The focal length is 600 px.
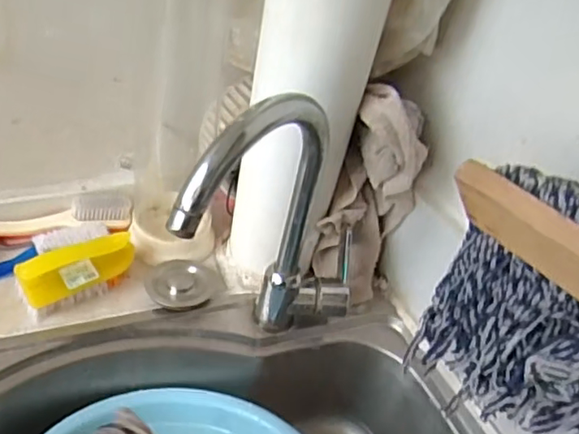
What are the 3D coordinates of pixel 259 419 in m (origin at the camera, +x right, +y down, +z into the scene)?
(-0.035, 0.232, 0.663)

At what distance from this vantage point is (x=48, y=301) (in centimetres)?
62.7

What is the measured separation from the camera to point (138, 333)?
25.62 inches

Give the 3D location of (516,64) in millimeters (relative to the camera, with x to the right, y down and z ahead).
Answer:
(193, -131, 593)

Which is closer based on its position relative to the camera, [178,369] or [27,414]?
[27,414]

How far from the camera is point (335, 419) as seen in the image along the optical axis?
78.2 cm

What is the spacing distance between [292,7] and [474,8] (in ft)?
0.594

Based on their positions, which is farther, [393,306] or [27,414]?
[393,306]

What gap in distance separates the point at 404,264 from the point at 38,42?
0.481m

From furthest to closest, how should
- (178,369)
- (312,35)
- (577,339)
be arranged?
(178,369) > (312,35) > (577,339)

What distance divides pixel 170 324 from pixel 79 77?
30.5 centimetres

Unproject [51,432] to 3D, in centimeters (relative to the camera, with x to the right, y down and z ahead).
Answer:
(-26.4, 24.0, 60.6)

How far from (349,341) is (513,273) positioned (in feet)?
0.829

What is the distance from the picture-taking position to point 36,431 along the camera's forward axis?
0.601m

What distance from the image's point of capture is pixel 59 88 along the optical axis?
673 millimetres

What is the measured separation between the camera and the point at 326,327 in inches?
28.95

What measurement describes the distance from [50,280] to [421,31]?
1.473ft

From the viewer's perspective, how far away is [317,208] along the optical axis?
69.7 centimetres

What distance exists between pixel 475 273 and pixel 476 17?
0.810 feet

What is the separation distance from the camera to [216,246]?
0.779 m

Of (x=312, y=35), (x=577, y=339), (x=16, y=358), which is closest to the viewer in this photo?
(x=577, y=339)

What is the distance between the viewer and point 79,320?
0.648m

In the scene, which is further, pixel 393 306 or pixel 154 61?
pixel 393 306
